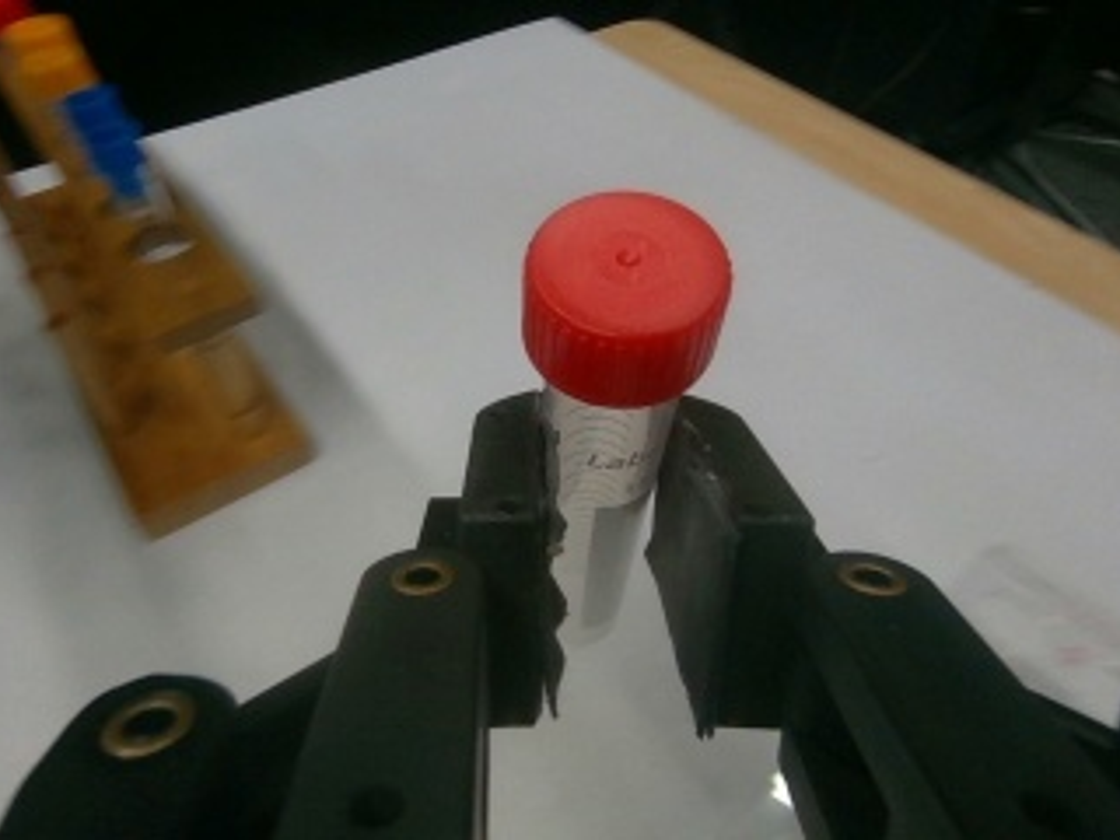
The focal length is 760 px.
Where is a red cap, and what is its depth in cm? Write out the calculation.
Location: (628, 257)
Opposite edges: (628, 194), (628, 404)
Apparent span = 404 - 194 = 210 px
Actual span ≈ 1.9 cm
Distance = focal length · actual span / apparent span = 760 · 1.9 / 210 = 6.9 cm
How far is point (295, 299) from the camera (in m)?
0.368
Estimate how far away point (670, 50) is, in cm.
58.7
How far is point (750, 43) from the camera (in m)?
1.446
